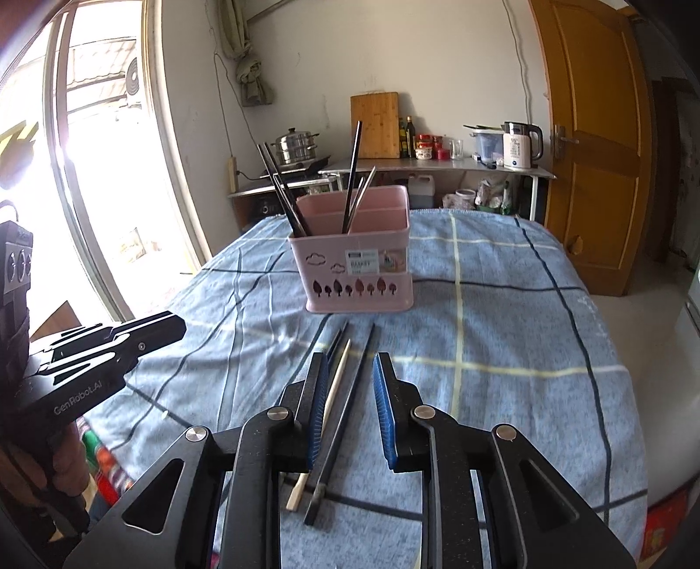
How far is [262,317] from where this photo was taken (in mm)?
373

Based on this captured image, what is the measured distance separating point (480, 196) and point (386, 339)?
4.646 feet

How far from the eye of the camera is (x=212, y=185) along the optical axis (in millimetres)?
1389

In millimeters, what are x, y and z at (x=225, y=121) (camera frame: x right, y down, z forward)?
(-781, -1090, 1318)

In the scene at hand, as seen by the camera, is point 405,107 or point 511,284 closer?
point 511,284

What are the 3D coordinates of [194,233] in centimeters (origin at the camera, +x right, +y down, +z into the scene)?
(-94.1, -37.2, 142.1)

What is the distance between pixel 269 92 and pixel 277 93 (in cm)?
6.5

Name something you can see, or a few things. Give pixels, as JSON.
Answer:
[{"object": "pale wooden chopstick", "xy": [333, 391]}]

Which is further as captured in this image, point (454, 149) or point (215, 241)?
point (215, 241)

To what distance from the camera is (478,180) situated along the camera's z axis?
141.6cm

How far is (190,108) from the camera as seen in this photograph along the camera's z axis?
1071mm

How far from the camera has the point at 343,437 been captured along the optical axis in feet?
0.702

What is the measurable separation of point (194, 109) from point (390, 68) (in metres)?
1.201

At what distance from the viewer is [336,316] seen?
35.2 cm

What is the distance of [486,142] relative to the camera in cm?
113.2

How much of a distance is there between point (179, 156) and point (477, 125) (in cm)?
166.7

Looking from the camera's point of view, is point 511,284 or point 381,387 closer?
point 381,387

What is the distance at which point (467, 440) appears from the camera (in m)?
0.066
